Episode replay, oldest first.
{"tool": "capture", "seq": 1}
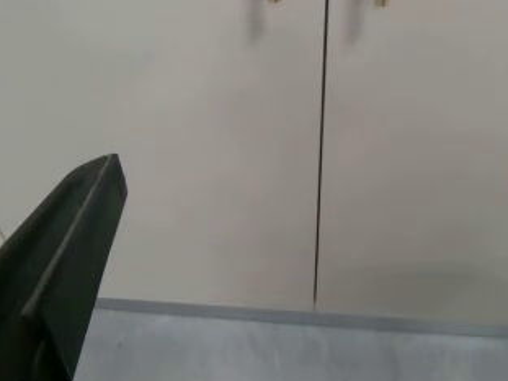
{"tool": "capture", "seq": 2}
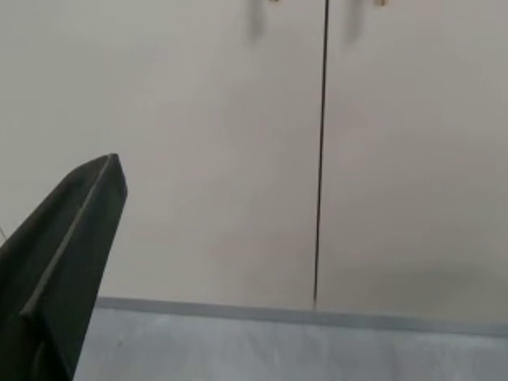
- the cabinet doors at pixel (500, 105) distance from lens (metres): 0.440
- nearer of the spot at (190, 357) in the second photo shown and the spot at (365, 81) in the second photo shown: spot at (365, 81) in the second photo shown
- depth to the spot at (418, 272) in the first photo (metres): 0.601
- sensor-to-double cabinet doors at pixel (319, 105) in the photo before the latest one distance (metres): 0.462
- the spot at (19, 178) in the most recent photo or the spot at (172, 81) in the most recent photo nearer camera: spot at (172, 81) in the most recent photo
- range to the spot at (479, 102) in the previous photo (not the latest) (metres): 0.440
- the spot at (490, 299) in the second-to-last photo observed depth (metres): 0.620
